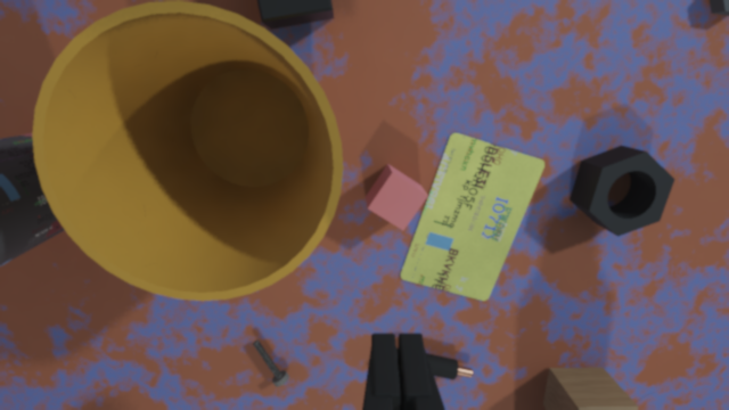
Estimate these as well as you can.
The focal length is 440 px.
To face point (109, 218) head-on, the hand should translate 9.6 centimetres to the left and 2.8 centimetres up.
The camera is separated from the cup at (187, 150) by 21.0 centimetres.
Getting the TCP in line with the bolt at (276, 371) takes 6.0 centimetres to the left and 10.3 centimetres down.
For the fingertips to be even with the bolt at (276, 371), the arm must advance 8.1 centimetres.
Distance from the fingertips to the card at (471, 216): 12.3 centimetres.
The approach depth from the fingertips to the block at (584, 391) is about 7.1 centimetres.
The forward distance from the fingertips along the tool axis to the nut at (639, 194) is 11.0 centimetres.
The end effector reaches the block at (395, 197) with its fingertips after moving 0.6 centimetres to the right, 0.5 centimetres up and 9.3 centimetres forward.
